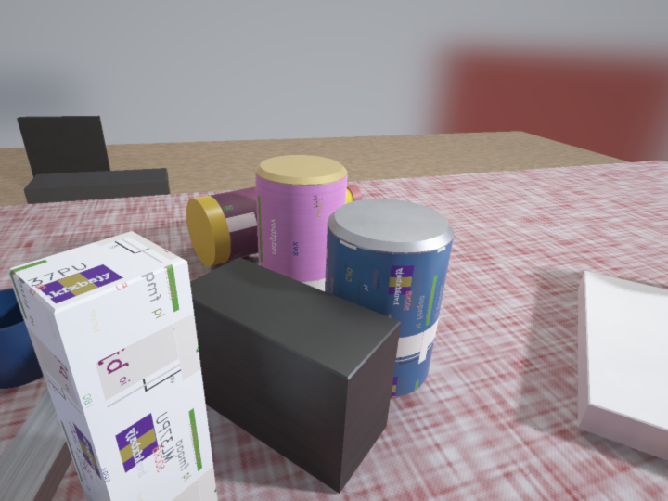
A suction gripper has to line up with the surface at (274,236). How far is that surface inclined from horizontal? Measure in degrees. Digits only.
90
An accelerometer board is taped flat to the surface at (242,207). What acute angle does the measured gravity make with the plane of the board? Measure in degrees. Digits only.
51
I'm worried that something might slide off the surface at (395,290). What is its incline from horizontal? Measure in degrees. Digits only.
90
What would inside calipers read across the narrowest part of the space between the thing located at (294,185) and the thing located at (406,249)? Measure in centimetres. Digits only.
4.6
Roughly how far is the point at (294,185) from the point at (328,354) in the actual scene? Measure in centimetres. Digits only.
15.5
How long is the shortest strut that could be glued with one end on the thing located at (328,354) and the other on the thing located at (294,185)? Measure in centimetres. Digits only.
6.5
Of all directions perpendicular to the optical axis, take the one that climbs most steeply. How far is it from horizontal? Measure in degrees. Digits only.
63
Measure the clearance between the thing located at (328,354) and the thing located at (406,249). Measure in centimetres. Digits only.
0.7
